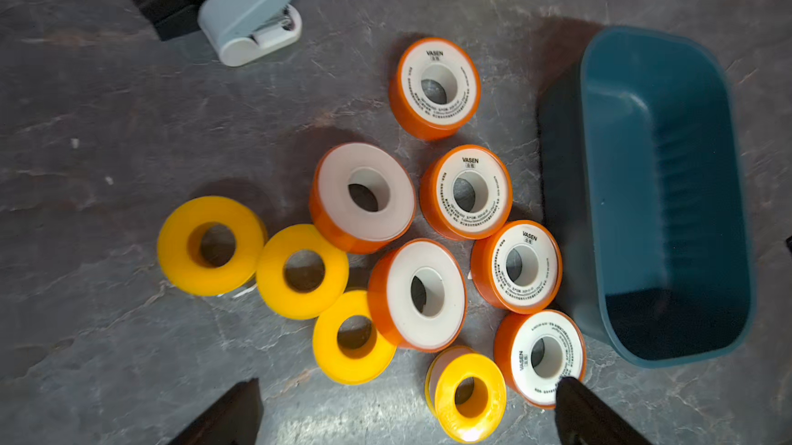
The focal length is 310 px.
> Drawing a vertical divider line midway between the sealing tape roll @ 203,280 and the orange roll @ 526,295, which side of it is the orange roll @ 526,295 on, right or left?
right
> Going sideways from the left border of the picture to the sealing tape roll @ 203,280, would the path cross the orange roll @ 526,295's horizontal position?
no
